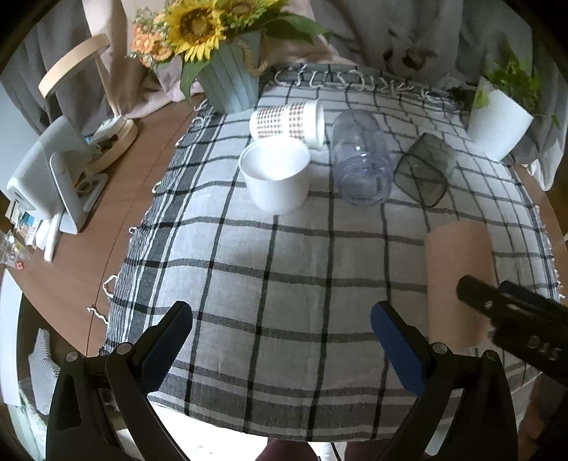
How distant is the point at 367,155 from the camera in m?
0.182

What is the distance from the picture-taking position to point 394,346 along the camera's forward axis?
0.250 ft

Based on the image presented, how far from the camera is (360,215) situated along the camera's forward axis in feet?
0.741

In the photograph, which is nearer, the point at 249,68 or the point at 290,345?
the point at 290,345

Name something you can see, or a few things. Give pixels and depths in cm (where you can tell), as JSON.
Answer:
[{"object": "smoky glass", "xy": [424, 168]}, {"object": "sunflower vase", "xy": [231, 82], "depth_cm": 29.2}, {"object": "checked paper cup", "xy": [288, 121], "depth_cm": 24.1}, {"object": "checked cloth", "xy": [270, 270], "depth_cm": 20.6}, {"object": "fan", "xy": [53, 170]}, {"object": "white plant pot", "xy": [499, 121]}]

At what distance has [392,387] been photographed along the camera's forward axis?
14.1cm

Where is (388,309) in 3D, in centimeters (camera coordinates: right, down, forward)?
(5.0, 3.2, 9.0)

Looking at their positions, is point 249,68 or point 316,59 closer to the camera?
point 249,68

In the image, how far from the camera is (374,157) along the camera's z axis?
181mm

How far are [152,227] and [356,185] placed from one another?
0.244 metres

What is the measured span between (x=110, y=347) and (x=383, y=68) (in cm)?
69.5

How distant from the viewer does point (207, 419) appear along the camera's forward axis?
141 mm

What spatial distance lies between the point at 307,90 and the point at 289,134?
228mm

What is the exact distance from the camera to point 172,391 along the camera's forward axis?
15.3 cm

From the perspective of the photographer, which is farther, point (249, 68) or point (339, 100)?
point (339, 100)

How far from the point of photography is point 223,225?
0.235 m

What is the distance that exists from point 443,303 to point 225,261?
210 millimetres

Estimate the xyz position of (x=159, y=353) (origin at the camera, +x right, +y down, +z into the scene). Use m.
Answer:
(-0.048, 0.044, 0.067)
